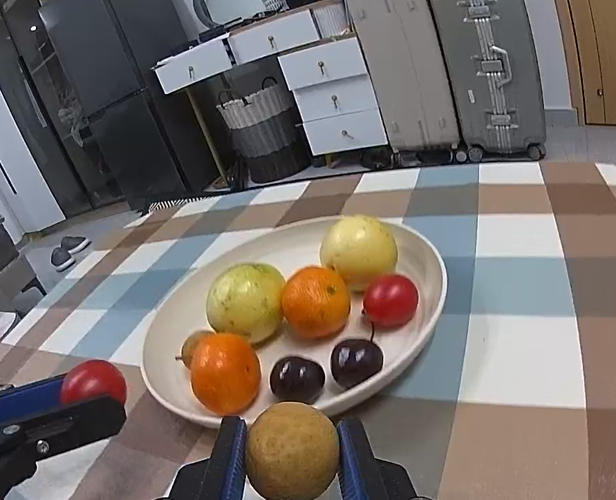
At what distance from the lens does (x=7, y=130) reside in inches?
105.43

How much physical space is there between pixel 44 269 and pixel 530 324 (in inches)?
114.30

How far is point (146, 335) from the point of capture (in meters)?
0.287

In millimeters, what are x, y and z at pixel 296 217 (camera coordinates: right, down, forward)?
(-13, -35, 465)

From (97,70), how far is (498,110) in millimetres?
2119

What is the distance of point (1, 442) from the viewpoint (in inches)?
4.51

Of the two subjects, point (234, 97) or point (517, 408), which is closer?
point (517, 408)

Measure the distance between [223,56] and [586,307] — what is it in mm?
2021

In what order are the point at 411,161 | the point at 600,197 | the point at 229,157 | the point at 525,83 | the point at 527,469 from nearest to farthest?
the point at 527,469 < the point at 600,197 < the point at 525,83 < the point at 411,161 < the point at 229,157

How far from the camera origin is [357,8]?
1.592m

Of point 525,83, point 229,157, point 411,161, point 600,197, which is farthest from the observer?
point 229,157

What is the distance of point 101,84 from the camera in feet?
7.153

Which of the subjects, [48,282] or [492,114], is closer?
[492,114]

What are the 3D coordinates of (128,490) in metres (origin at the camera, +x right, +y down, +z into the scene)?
(-0.106, 0.138, 0.204)

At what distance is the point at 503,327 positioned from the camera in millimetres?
238

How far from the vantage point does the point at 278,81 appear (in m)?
2.211

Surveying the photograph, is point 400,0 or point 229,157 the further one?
point 229,157

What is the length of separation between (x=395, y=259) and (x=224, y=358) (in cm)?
13.6

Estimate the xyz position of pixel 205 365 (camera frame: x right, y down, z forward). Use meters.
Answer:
(-0.056, 0.062, 0.221)

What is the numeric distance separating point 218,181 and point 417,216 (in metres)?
2.205

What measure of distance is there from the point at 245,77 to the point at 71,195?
5.684ft

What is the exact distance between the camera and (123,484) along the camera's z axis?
20.9cm

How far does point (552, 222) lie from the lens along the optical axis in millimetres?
322
